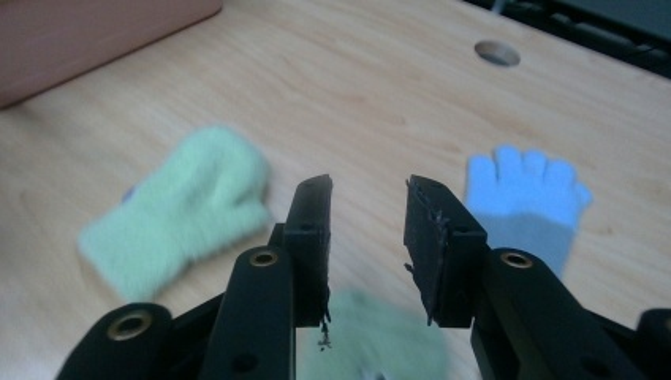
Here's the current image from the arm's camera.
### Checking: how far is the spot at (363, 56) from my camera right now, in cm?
34.1 centimeters

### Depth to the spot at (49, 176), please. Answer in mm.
226 millimeters

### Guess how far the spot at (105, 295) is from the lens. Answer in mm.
185 millimeters

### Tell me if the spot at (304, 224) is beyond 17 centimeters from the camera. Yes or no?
No

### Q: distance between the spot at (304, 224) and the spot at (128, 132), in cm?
23.5 centimeters

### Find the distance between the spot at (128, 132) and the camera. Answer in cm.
25.5 centimeters

